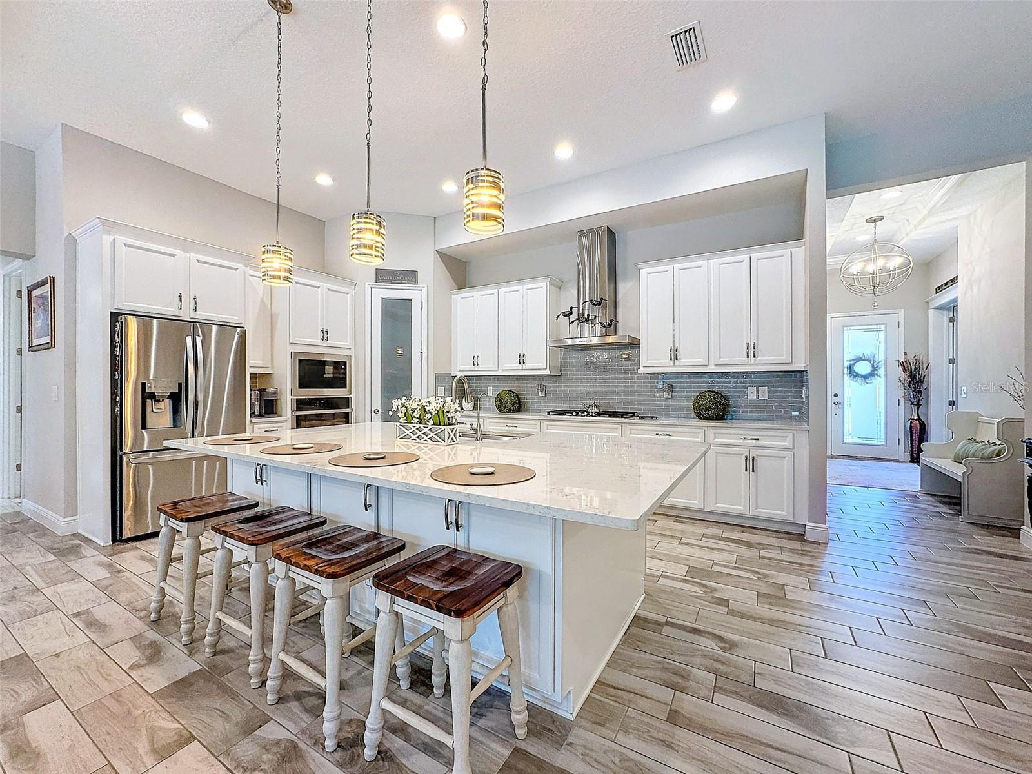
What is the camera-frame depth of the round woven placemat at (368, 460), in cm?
183.9
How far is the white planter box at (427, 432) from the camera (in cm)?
239.6
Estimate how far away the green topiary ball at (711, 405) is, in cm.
405.5
